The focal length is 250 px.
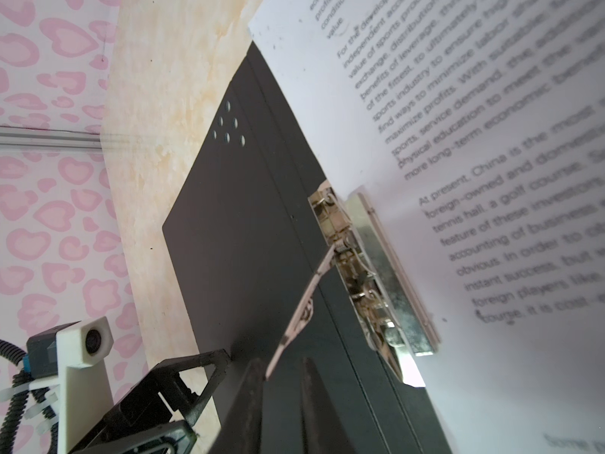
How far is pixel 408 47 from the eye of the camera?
0.341ft

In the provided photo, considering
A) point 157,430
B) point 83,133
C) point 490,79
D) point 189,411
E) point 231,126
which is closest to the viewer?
point 490,79

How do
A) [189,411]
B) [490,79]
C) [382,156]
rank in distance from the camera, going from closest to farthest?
[490,79] → [382,156] → [189,411]

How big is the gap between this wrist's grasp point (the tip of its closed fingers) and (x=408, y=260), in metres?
0.069

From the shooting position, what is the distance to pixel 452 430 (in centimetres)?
11.1

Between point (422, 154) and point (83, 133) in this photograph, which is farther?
point (83, 133)

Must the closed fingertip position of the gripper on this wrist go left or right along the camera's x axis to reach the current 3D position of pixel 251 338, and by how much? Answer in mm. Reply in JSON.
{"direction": "left", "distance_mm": 34}

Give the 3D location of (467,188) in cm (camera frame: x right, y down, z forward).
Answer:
(5.8, -1.3, 9.7)

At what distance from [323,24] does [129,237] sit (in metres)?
0.535

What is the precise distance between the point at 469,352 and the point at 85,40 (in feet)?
2.060

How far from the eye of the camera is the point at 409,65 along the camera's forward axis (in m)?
0.104

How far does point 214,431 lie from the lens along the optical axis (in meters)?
0.301

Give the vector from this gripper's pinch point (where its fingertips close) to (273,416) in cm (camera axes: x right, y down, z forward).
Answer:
(-1.4, 9.1, 10.7)

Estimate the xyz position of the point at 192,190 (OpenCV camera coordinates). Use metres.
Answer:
(-0.116, -0.035, 0.256)

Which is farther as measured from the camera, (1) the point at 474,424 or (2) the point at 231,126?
(2) the point at 231,126

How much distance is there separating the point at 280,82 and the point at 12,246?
714 mm

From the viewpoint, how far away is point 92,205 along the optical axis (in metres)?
0.605

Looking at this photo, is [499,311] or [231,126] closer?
[499,311]

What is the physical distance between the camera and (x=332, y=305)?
144 millimetres

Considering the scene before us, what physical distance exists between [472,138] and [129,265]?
0.635m

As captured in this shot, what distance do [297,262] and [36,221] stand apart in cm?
71.0

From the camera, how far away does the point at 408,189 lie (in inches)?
4.30

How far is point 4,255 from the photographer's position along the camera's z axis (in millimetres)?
479

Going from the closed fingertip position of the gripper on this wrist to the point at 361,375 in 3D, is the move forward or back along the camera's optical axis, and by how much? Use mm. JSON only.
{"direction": "forward", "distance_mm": 44}

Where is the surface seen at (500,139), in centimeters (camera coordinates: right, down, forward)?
(6.4, -2.7, 9.0)

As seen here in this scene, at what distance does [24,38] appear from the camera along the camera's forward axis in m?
0.363

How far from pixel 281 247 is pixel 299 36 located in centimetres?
11.5
